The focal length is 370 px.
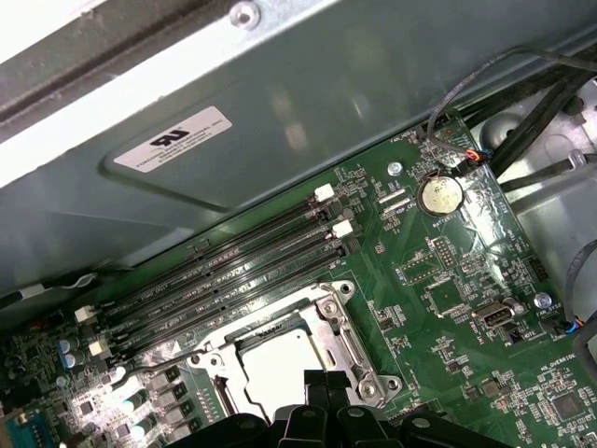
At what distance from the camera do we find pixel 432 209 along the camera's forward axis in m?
0.192

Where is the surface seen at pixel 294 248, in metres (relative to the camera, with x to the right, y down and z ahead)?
(-0.002, 0.011, 0.203)

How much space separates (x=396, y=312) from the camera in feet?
0.642

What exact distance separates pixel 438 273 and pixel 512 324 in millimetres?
44

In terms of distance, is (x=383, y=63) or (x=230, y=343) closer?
(x=383, y=63)

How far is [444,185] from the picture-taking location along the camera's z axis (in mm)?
191

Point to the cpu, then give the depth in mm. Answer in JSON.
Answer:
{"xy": [280, 368], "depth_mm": 195}

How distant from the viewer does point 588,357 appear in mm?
173

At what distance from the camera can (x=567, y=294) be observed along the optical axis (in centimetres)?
19.3

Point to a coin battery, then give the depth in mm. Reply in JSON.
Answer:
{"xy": [438, 196], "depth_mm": 191}

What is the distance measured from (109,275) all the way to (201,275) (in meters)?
0.055

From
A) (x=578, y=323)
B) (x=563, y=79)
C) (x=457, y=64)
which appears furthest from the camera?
(x=563, y=79)

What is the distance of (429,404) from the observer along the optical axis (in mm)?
192

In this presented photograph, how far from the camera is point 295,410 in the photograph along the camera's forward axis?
0.111 metres

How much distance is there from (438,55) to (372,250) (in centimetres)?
10.2

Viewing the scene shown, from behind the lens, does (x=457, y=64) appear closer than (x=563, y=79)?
Yes

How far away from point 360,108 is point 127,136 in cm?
8.8

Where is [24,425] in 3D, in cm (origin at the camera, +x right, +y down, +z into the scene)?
(-15.9, 11.4, 21.3)

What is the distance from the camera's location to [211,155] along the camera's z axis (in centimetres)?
11.9
